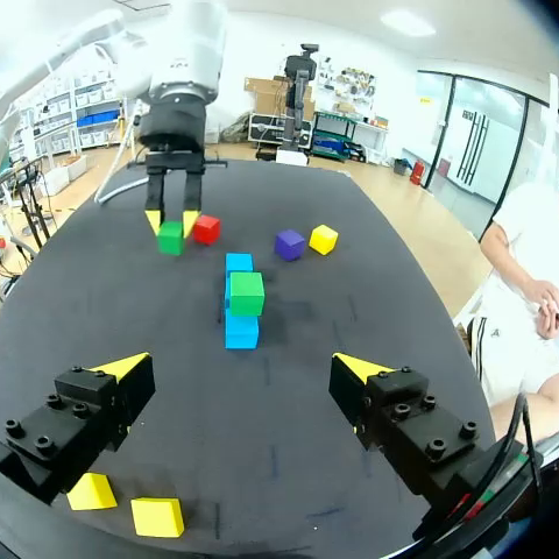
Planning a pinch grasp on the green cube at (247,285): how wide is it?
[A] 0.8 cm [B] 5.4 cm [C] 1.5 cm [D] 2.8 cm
D
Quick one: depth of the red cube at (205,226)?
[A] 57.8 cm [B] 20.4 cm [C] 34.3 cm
C
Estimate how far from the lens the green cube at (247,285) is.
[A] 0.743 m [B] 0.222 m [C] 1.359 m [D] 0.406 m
B
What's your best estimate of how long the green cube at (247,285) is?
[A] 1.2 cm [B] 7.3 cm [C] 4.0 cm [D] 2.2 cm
C
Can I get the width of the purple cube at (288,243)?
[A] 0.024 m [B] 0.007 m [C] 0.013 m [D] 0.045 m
D
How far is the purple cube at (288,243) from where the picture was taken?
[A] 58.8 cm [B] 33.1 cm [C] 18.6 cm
B
